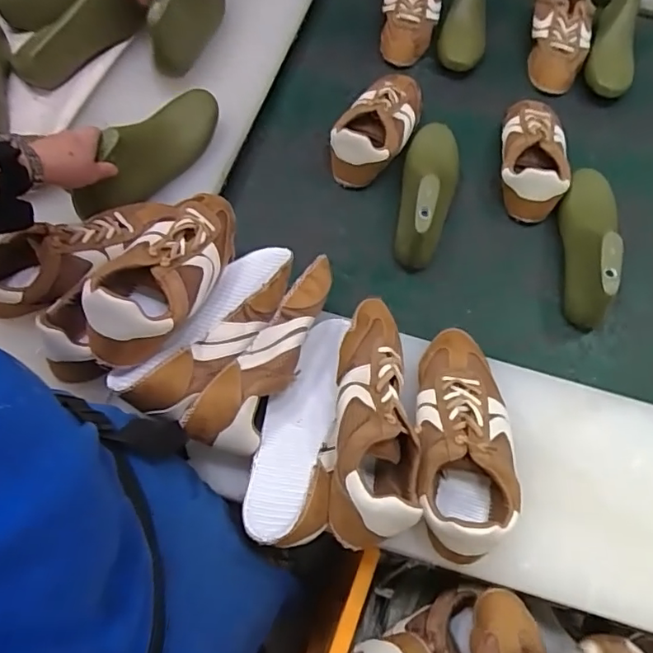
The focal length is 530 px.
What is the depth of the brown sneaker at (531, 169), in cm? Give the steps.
Edges: (533, 99), (532, 224)
Real span across the view: about 19.5 cm
Apparent span = sqrt((533 - 532)^2 + (224 - 99)^2) = 125 px
Depth = focal length * real span / apparent span = 530 * 19.5 / 125 = 82.7 cm
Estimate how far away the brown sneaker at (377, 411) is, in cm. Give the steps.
Edges: (376, 297), (374, 546)
Real span across the view: about 25.4 cm
Apparent span = sqrt((376 - 374)^2 + (546 - 297)^2) = 249 px
Depth = focal length * real span / apparent span = 530 * 25.4 / 249 = 54.1 cm
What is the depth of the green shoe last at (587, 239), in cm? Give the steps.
Edges: (587, 168), (596, 327)
Real span across the view: about 22.3 cm
Apparent span = sqrt((596 - 587)^2 + (327 - 168)^2) = 159 px
Depth = focal length * real span / apparent span = 530 * 22.3 / 159 = 74.3 cm
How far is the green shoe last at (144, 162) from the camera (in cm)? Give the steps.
Edges: (72, 192), (216, 125)
Real span across the view: about 21.1 cm
Apparent span = sqrt((216 - 72)^2 + (192 - 125)^2) = 159 px
Depth = focal length * real span / apparent span = 530 * 21.1 / 159 = 70.3 cm
